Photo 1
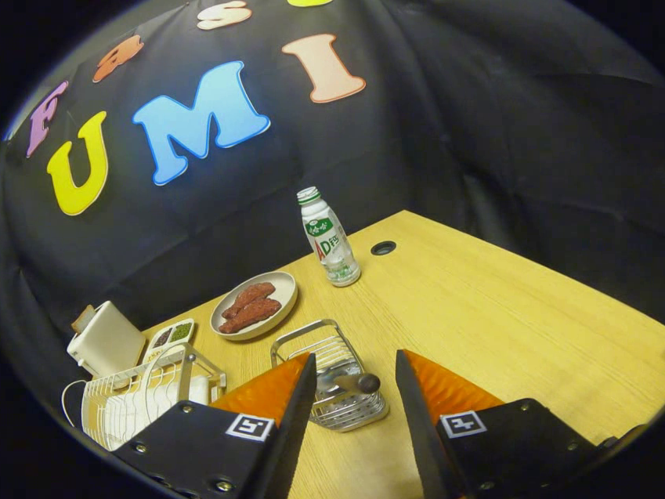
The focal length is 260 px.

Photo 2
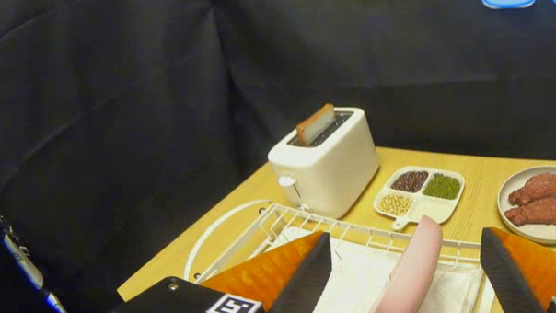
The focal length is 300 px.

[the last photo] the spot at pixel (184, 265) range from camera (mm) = 582
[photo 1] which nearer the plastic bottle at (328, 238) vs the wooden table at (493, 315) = wooden table
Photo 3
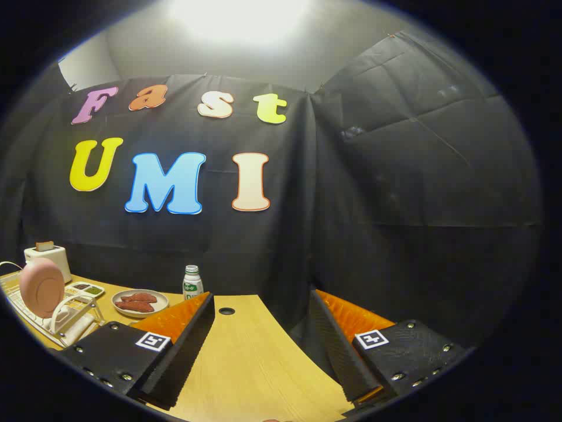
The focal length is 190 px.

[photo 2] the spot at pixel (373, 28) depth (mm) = 597
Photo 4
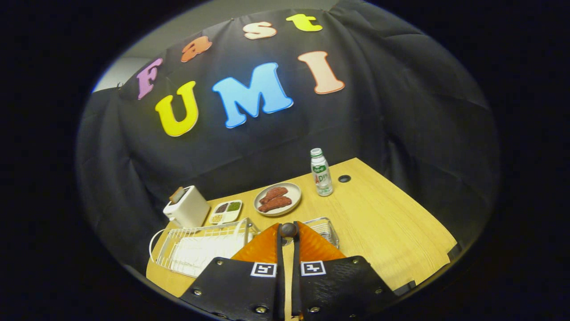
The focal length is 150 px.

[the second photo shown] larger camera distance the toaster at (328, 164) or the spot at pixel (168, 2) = spot at pixel (168, 2)
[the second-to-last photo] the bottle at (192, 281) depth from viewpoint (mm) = 451
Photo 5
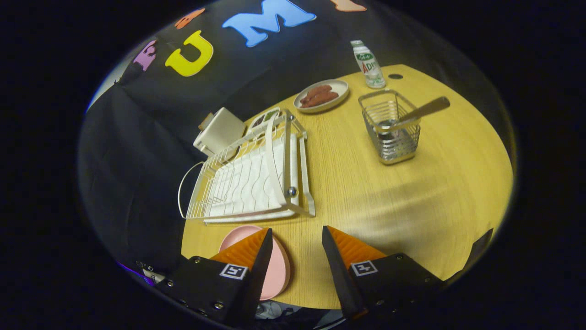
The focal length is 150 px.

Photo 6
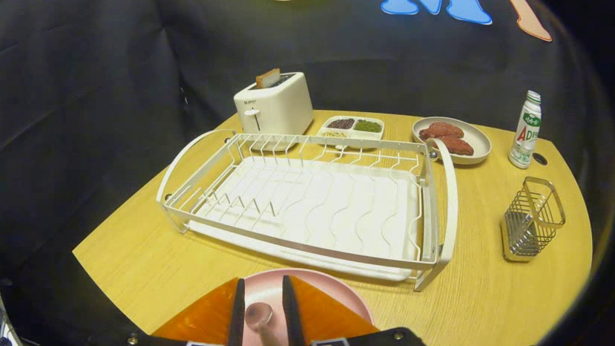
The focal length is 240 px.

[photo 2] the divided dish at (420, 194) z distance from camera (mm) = 510
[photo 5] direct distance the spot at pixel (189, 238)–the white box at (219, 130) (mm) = 516
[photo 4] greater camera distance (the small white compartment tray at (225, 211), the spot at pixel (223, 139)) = spot at pixel (223, 139)
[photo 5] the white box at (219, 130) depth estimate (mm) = 494
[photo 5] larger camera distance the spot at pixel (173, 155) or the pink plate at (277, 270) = spot at pixel (173, 155)
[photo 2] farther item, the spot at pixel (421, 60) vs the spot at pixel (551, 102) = spot at pixel (421, 60)
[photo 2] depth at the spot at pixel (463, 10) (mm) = 439
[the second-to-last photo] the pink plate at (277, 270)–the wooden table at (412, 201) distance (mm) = 252
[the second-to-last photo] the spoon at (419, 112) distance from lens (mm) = 123
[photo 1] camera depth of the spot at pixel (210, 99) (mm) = 518
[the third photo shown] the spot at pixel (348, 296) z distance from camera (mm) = 660
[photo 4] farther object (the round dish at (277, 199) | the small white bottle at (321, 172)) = round dish
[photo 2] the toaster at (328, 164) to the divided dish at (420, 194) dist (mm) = 185
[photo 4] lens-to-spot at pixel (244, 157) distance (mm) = 711
